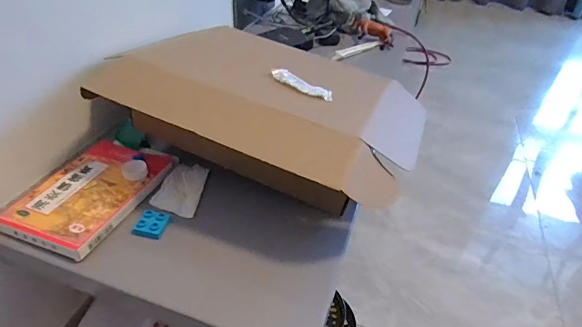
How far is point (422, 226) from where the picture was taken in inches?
36.77

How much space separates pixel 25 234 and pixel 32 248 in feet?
0.060

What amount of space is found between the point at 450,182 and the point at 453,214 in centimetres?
12.1

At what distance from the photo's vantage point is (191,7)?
1.072 metres

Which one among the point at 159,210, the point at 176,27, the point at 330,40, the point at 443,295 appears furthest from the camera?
the point at 176,27

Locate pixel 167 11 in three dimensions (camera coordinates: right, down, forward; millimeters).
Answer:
(-340, -420, 1077)

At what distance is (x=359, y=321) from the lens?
2.364ft

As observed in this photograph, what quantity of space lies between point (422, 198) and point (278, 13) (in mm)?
634

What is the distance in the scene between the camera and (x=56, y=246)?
16.19 inches

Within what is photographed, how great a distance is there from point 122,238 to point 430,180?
82.3 cm

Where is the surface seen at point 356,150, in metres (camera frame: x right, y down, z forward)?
(0.072, -0.014, 0.433)

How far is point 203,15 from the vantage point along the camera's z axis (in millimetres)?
1074

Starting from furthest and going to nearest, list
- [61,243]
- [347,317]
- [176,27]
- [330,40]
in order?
[176,27], [330,40], [347,317], [61,243]

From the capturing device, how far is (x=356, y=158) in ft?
1.417

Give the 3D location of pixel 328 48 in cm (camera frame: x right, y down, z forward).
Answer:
(9.1, -27.9, 95.1)

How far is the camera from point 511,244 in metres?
0.883

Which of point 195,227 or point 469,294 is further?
point 469,294

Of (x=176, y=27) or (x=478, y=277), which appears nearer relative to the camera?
(x=478, y=277)

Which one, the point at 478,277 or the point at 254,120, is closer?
the point at 254,120

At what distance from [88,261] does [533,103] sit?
82.98 inches

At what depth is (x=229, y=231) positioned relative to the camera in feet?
1.610

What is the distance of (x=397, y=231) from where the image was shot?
0.915 meters

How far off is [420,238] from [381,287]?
0.182 metres
